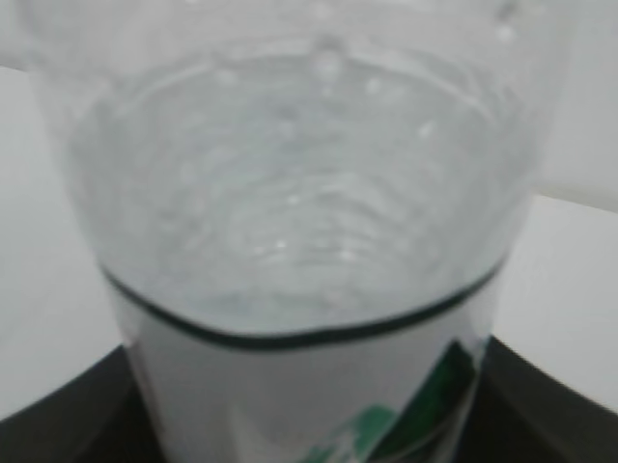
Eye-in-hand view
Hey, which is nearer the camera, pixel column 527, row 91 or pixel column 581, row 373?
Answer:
pixel column 581, row 373
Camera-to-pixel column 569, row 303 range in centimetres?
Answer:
29.4
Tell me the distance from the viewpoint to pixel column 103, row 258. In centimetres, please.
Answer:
31.6
